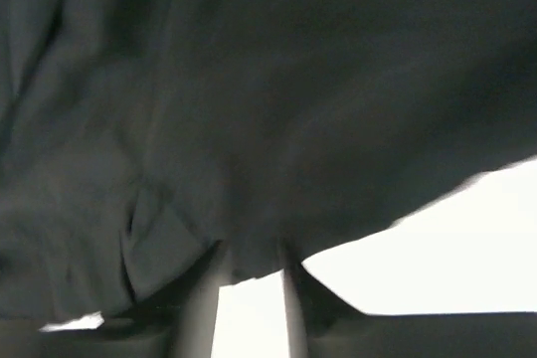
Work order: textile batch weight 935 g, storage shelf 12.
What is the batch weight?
The batch weight is 935 g.
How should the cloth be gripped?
Pinch an edge or fold gently.
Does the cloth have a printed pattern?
No, it looks plain.
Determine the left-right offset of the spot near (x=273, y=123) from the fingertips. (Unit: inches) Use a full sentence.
Relative to the jaws, the side-to-side position of the spot near (x=273, y=123) is 0.4 inches to the right.
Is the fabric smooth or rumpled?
The fabric is rumpled, with several creases and folds.
